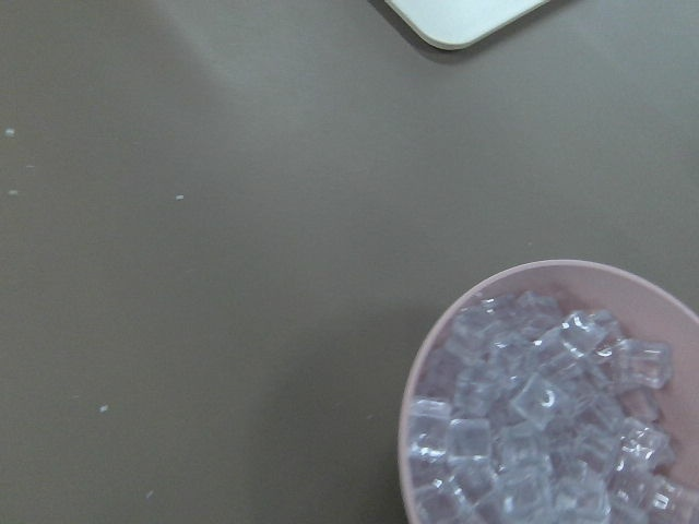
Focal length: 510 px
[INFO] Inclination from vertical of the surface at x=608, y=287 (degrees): 17°
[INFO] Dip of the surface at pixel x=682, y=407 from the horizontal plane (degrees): 65°
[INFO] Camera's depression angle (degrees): 66°
